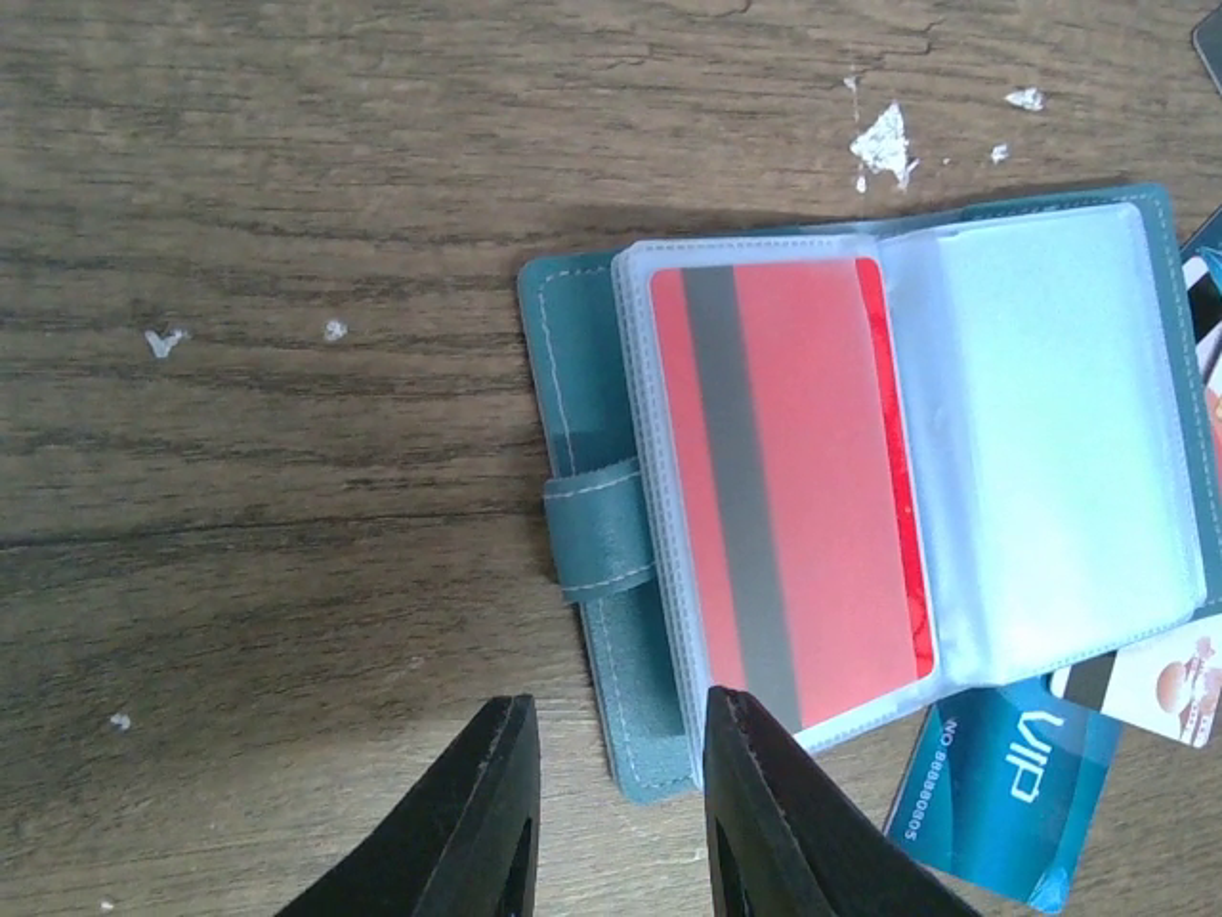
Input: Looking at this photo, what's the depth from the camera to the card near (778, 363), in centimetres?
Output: 13.6 centimetres
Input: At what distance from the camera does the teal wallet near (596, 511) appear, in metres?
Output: 0.128 metres
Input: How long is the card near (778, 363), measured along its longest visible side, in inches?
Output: 3.3 inches
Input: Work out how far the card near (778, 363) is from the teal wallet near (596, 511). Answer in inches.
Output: 1.7 inches
